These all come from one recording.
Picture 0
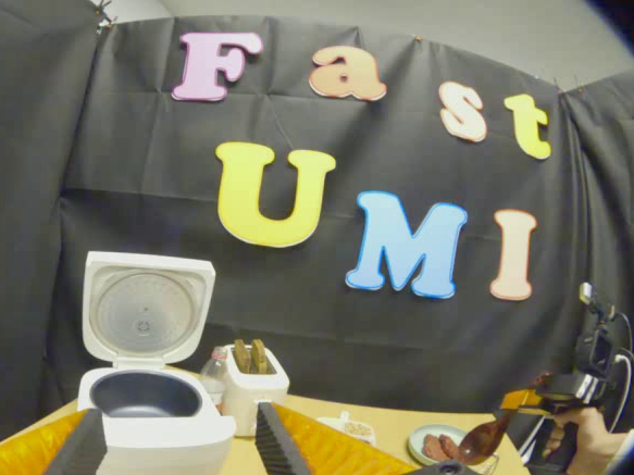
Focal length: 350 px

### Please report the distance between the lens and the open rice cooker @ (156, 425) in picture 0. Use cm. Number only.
41

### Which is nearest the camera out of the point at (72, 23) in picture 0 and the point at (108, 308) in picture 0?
point at (108, 308) in picture 0

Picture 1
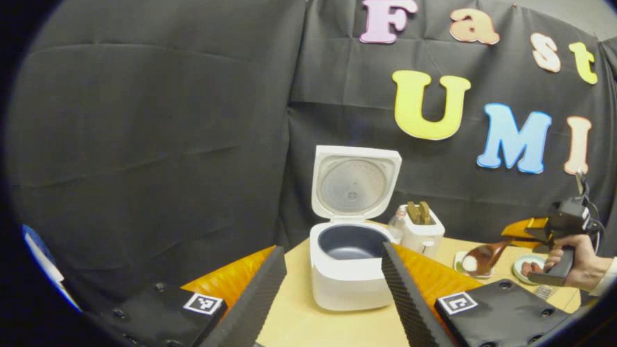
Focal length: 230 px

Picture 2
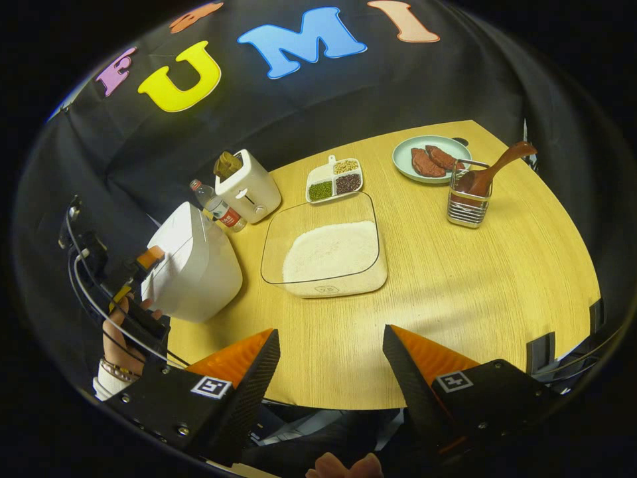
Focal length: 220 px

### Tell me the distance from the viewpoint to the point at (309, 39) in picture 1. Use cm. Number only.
110

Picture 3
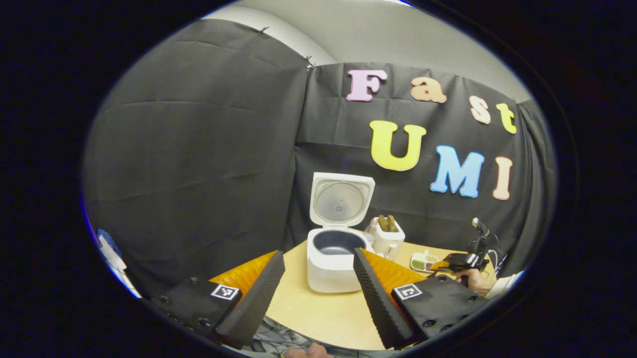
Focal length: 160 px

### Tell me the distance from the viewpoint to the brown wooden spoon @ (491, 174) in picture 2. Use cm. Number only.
23

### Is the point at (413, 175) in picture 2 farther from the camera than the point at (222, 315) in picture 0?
no

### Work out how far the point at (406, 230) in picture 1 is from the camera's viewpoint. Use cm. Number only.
70

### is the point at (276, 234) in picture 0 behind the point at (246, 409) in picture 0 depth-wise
yes

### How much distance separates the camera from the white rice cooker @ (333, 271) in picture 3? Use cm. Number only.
40

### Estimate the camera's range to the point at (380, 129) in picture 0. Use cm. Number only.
112

